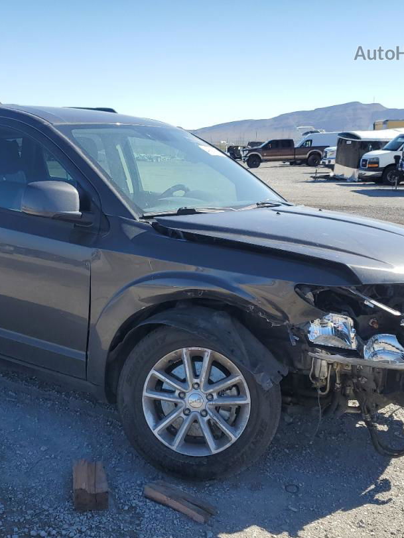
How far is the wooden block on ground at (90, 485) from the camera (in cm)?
352.9
